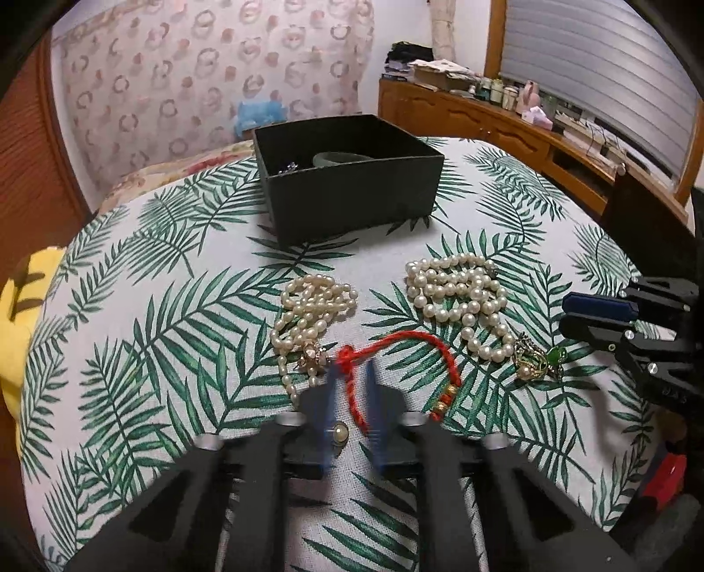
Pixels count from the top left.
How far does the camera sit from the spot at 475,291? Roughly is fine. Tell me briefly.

Somewhere near 0.14 m.

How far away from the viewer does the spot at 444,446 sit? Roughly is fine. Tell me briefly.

Its depth is about 0.06 m.

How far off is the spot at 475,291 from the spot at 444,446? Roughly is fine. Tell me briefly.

They're about 0.10 m apart.

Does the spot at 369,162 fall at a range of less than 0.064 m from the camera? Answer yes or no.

No.

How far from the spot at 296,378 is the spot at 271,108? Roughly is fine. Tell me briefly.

Somewhere around 2.05 m.

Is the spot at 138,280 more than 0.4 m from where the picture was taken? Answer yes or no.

No.

